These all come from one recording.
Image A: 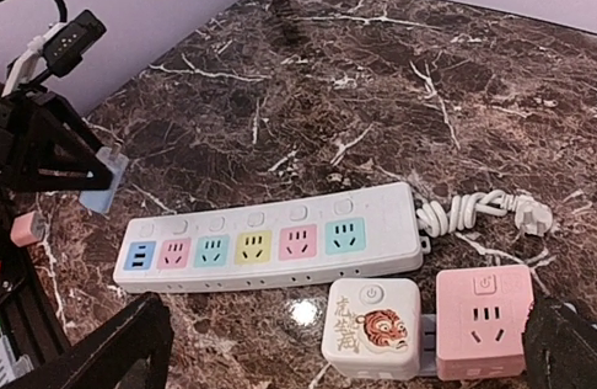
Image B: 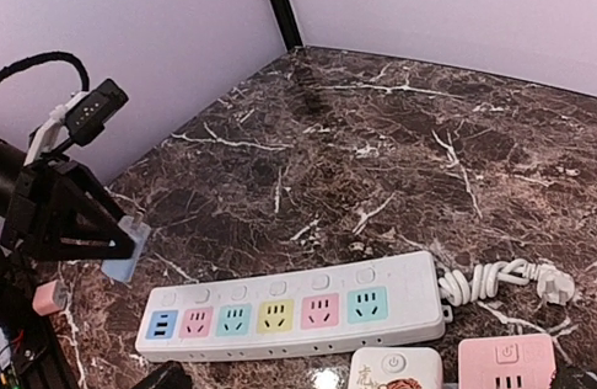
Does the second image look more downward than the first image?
No
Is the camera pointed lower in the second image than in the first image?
No
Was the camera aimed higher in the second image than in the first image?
Yes
